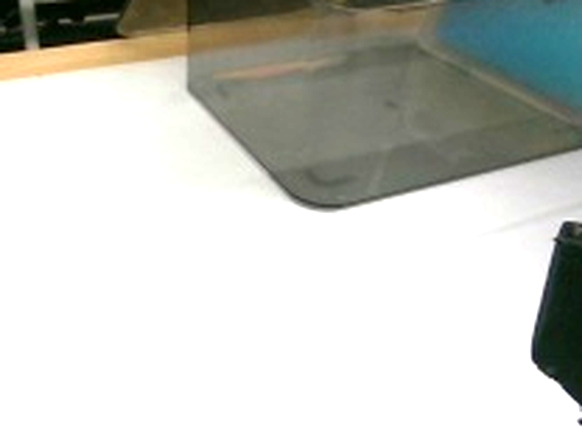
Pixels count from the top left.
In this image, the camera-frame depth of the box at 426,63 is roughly 281 millimetres.
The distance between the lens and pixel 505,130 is 338 millimetres.
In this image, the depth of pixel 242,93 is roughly 329 millimetres.
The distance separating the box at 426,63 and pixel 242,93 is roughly 97 millimetres.
